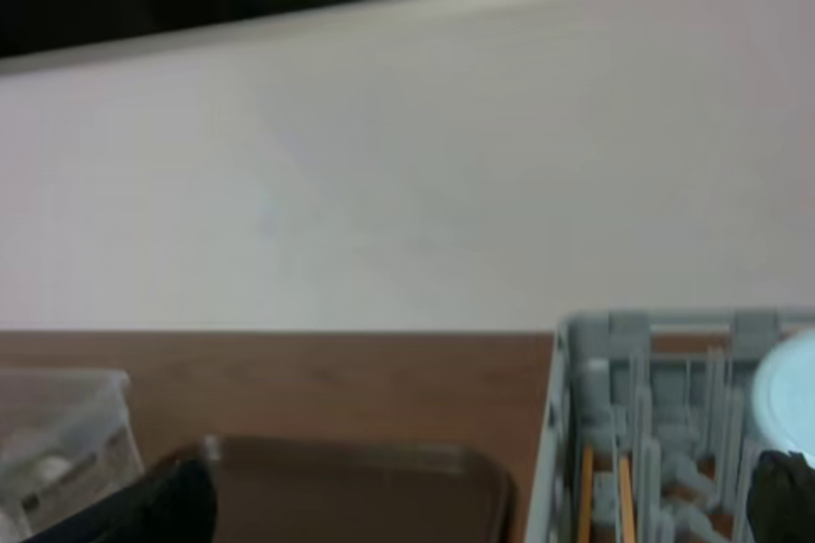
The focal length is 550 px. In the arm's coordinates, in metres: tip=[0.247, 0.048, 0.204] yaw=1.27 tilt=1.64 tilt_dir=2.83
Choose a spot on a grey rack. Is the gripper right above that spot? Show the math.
Grey rack: at (651, 371)
Spot straight below the gripper: below the picture
Offset right in the picture ≈ 0.128 m
Offset up in the picture ≈ 0.329 m
Picture right, in the arm's axes = (cos(yaw), sin(yaw)) = (cos(1.27), sin(1.27)) = (0.296, 0.955)
Picture up, in the arm's axes = (-sin(yaw), cos(yaw)) = (-0.955, 0.296)
Move = offset right * picture right + offset up * picture up = 0.128 * (0.296, 0.955) + 0.329 * (-0.955, 0.296) = (-0.276, 0.220) m
Target = tip + move = (0.247, 0.048) + (-0.276, 0.220) = (-0.029, 0.268) m
Length of the move = sqrt((-0.276)^2 + 0.220^2) = 0.353 m
Lined up (within 0.02 m)? 0.353 >= 0.02, so no
